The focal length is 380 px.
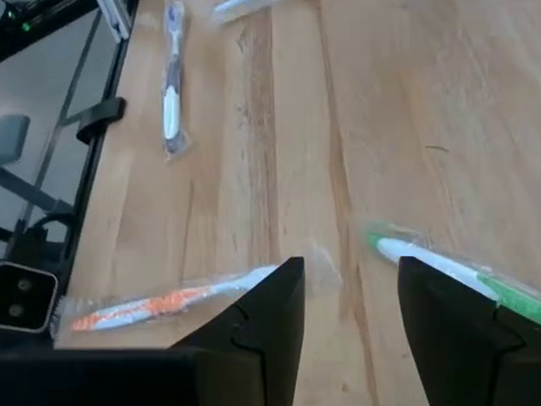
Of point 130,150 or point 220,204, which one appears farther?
point 130,150

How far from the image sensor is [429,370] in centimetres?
8.0

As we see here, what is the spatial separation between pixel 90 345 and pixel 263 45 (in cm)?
26.5

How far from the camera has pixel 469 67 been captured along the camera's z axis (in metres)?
0.22

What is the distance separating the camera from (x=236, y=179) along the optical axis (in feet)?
0.90

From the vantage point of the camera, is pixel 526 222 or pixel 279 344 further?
pixel 526 222

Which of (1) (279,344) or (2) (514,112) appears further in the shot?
(2) (514,112)

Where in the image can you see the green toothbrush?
(489,295)

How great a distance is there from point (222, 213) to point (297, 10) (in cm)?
19.3

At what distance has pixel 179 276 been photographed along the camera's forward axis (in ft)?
0.85

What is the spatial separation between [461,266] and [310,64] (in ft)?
0.62

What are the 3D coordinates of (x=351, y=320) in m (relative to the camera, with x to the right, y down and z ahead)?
(0.041, 0.059, 0.188)

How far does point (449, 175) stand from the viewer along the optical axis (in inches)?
7.69

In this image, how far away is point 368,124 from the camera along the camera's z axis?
0.24 metres

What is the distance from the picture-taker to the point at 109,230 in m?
0.32

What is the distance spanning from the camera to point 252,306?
0.07 meters

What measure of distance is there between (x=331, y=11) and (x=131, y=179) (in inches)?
8.50

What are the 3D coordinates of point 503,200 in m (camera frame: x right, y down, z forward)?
(0.115, -0.001, 0.175)
